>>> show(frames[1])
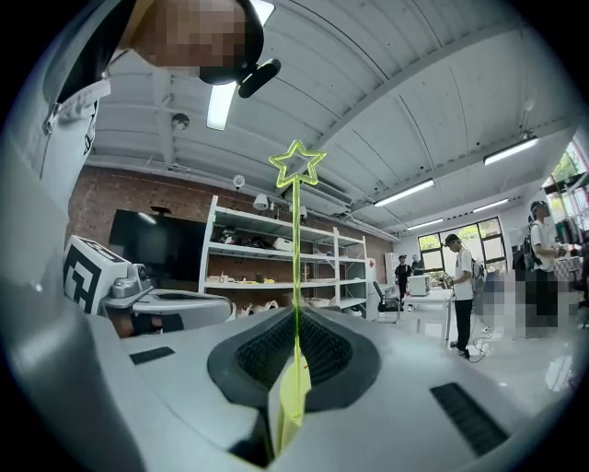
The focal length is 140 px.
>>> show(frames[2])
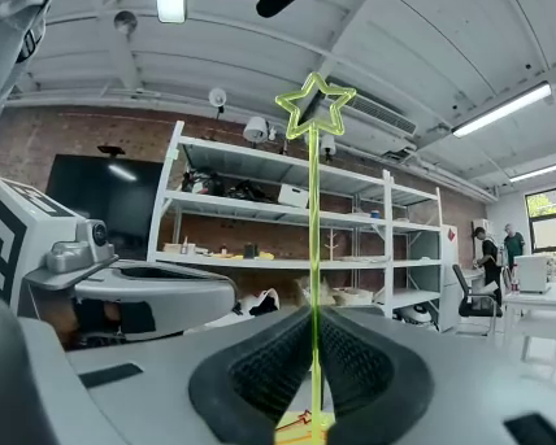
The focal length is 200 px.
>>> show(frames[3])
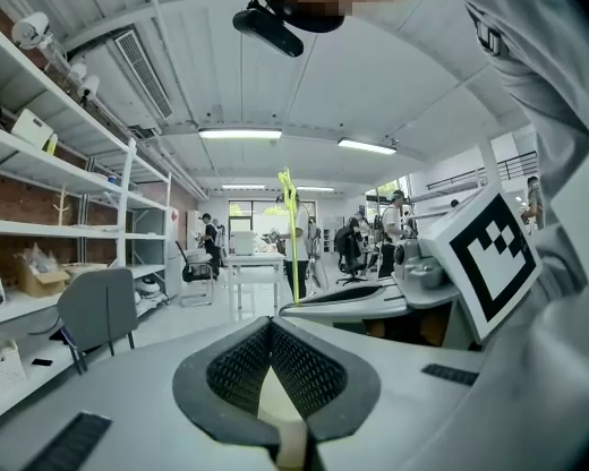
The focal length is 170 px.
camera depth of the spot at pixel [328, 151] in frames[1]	2.01 metres.
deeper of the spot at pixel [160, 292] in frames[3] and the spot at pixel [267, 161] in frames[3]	The spot at pixel [267, 161] in frames[3].
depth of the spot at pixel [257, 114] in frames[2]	2.27 metres.
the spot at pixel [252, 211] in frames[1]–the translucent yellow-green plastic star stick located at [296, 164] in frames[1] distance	1.19 metres.
